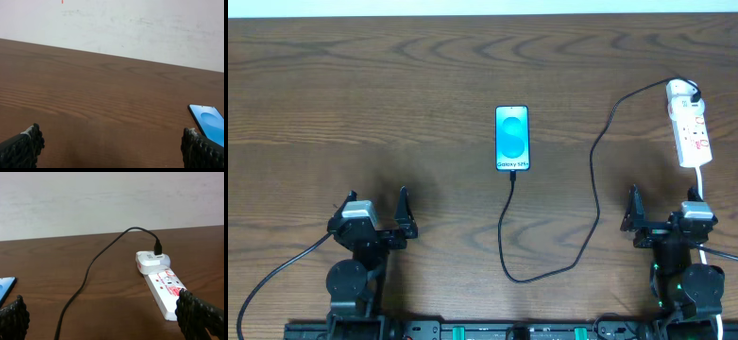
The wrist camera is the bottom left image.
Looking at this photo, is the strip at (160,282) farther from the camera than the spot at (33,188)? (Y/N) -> N.
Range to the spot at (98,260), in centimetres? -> Approximately 45.9 centimetres.
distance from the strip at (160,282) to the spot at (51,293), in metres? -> Approximately 0.245 metres.
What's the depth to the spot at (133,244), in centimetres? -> Approximately 54.4 centimetres.
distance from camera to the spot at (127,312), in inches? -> Approximately 11.7 inches.
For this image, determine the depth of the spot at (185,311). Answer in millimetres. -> Approximately 85 millimetres.
